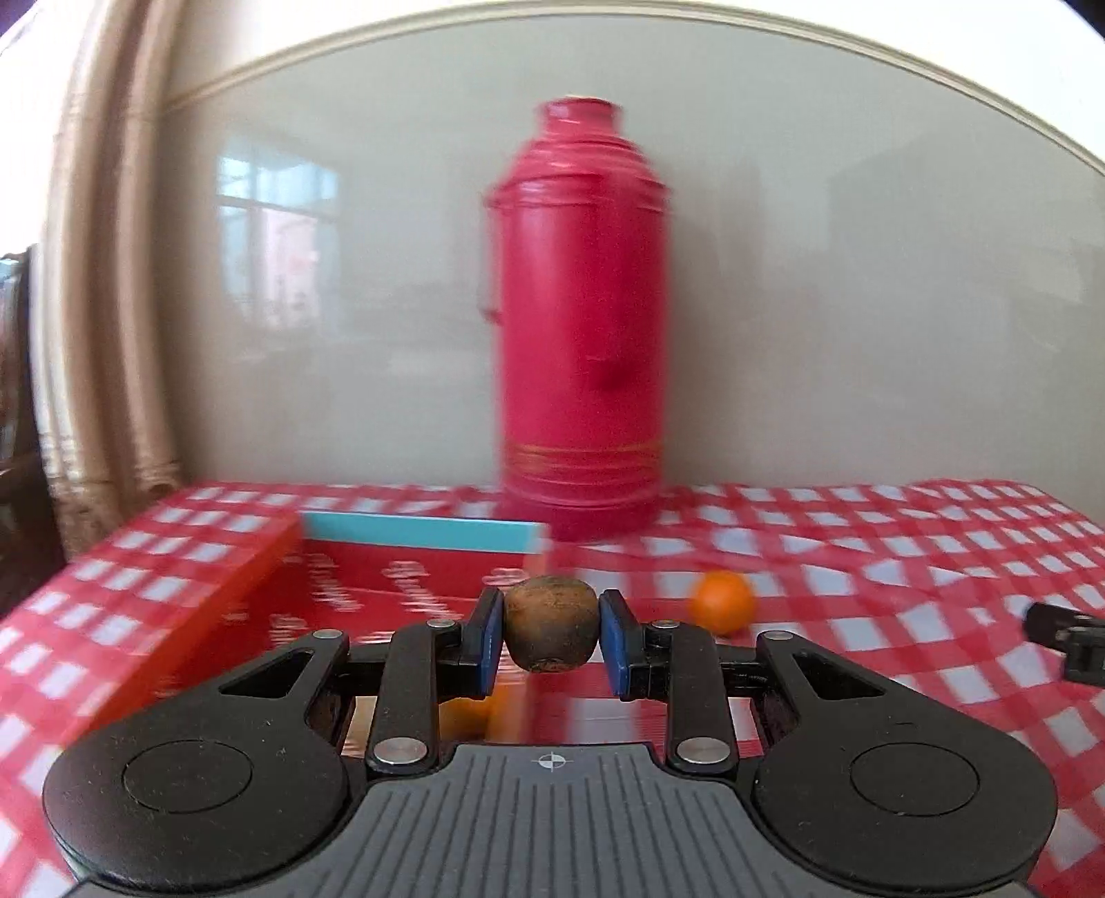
Query: In a copy of this image mirrored top-to-bottom, is the small orange seen at (723, 601) to the left or right of the small brown fruit seen at (549, 622)?
Result: right
Query: To hold on to the small orange seen at (723, 601) with a single half-width crop, which side should I cut away, right or left?
Result: left
